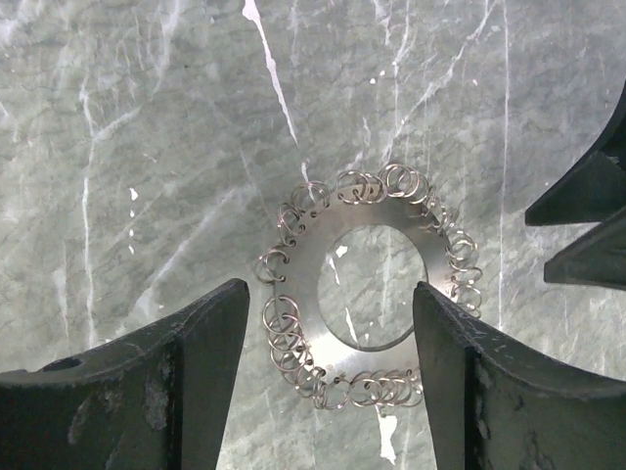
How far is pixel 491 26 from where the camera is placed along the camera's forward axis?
0.336 meters

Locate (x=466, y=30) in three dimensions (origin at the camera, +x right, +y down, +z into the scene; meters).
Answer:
(0.122, -0.162, 0.326)

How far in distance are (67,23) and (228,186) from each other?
11.8 cm

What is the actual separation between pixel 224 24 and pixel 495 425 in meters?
0.266

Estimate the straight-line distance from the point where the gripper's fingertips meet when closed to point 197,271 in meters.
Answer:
0.124

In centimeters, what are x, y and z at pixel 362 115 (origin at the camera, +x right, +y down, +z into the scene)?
(3.5, -8.3, 29.1)

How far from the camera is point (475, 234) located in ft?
1.049

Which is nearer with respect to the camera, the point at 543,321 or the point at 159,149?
the point at 159,149

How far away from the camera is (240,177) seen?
0.857 ft

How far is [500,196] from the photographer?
33.0cm

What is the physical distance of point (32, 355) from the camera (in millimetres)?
222

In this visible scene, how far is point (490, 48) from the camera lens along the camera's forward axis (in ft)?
1.096

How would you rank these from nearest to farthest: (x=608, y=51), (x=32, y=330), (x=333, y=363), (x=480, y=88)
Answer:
(x=32, y=330), (x=333, y=363), (x=480, y=88), (x=608, y=51)

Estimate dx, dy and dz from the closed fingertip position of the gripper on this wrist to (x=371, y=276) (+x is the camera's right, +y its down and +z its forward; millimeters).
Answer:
(34, 10, 138)

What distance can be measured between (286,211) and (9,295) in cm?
15.0

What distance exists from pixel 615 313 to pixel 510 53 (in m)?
0.257

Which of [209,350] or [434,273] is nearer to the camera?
[209,350]

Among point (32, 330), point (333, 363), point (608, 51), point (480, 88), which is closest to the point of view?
point (32, 330)

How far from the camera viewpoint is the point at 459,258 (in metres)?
0.312

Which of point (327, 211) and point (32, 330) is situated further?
point (327, 211)

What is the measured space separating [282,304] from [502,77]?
0.841ft

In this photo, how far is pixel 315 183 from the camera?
0.908 ft

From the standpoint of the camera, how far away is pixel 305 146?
276 millimetres

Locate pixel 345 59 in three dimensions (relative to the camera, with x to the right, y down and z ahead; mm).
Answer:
(23, -121, 289)

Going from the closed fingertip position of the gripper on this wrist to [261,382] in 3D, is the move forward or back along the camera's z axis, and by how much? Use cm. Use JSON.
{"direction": "forward", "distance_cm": 11.0}

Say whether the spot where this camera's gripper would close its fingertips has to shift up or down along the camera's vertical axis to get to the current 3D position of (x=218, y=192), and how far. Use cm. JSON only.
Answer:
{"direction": "up", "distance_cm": 4.4}
